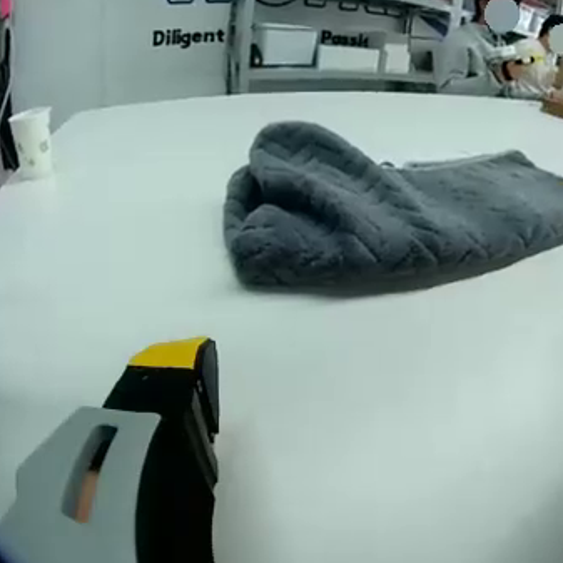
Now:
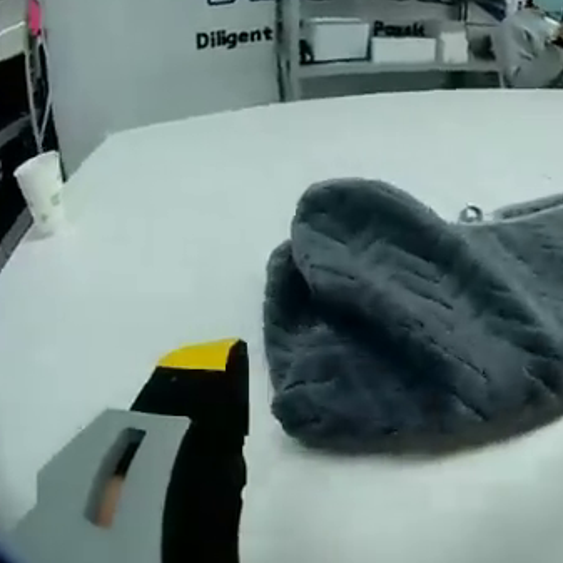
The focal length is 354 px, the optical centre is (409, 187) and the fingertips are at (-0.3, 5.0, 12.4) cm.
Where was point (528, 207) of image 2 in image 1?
[433, 164]
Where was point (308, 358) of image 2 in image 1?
[257, 216]
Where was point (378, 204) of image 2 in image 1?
[314, 137]
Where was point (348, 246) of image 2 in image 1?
[291, 162]
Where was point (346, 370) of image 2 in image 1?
[283, 223]
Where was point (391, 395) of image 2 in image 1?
[314, 237]
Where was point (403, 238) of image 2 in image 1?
[330, 158]
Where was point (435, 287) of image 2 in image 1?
[350, 184]
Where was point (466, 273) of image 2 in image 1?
[373, 180]
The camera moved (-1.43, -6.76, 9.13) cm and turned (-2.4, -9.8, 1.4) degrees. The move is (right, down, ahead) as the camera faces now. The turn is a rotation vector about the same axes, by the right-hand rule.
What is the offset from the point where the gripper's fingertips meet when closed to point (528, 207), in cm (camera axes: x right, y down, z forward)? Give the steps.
Match in image 1: (433, 164)
Lens distortion: small
Without the rotation = (433, 164) rotated by (2.4, 9.8, -1.4) degrees = (495, 147)
Shift in y = 147 - 207 = -60 px
Pixels from centre = 147 - 187 = -40 px
Depth = (focal length * move down - pixels from centre * move ahead) / shift = (354 * (-6.76) - (-40) * 9.13) / (-60) = (-2393.04 - (-365.2)) / (-60) = -2027.84 / (-60) = 33.8 cm
Right of the camera ~ 11.8 cm
Down from the camera ~ 2.0 cm
From the fingertips = (right, down, depth) - fingertips = (11.8, 2.0, 33.8) - (-0.3, 5.0, 12.4) = (12.1, -3.0, 21.4) cm
Between the fingers? no
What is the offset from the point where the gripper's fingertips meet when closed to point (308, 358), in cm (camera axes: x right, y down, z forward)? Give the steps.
Match in image 1: (257, 216)
Lens distortion: too large to triangulate
Depth ~ 14.6 cm
Right of the camera ~ -4.7 cm
Down from the camera ~ 7.9 cm
From the fingertips = (right, down, depth) - fingertips = (-4.7, 7.9, 14.6) - (-0.3, 5.0, 12.4) = (-4.4, 2.9, 2.2) cm
Between the fingers? no
